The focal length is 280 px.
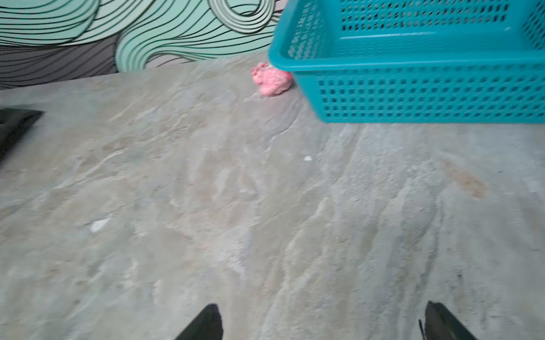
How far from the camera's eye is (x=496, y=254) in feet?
0.685

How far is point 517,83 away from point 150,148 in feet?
1.444

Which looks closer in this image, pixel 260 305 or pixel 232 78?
pixel 260 305

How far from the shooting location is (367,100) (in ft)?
0.958

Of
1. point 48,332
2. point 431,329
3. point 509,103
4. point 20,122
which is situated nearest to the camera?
point 431,329

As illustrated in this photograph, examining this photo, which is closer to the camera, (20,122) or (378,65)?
(378,65)

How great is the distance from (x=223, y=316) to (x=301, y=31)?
12.07 inches

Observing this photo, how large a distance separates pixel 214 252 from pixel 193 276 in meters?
0.027

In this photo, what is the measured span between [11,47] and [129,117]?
31.7cm

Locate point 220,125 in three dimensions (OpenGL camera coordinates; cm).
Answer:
(-7.0, 5.9, -40.7)

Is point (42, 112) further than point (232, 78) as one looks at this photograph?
Yes

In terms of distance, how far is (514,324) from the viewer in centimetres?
18.0

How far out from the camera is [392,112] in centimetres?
30.0

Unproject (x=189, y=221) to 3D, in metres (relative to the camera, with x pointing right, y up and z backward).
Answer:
(-0.086, -0.052, -0.321)

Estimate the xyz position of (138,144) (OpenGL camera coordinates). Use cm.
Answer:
(-18.4, 3.5, -42.8)

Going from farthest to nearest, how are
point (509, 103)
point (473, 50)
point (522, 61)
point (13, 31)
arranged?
point (13, 31)
point (473, 50)
point (509, 103)
point (522, 61)

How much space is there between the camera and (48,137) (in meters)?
0.497

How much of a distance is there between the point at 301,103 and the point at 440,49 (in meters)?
0.229

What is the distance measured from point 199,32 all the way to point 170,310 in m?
0.436

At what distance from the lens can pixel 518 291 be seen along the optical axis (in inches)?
7.48

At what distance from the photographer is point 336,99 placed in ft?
0.995

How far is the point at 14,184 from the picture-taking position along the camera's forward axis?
443 millimetres

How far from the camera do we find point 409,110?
0.958 feet
